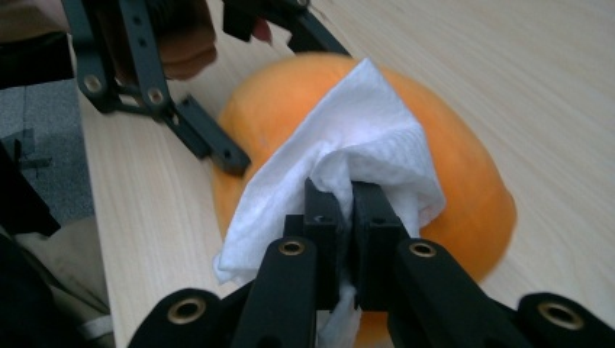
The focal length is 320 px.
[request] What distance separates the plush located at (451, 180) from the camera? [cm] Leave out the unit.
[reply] 11.1
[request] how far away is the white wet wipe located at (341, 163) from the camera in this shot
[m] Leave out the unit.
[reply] 0.088
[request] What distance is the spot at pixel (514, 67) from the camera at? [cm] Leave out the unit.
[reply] 28.8
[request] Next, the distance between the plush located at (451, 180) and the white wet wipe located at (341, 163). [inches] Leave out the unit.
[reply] 1.9
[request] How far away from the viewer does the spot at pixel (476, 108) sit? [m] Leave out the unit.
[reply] 0.260
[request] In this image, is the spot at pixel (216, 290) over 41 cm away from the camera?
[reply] No
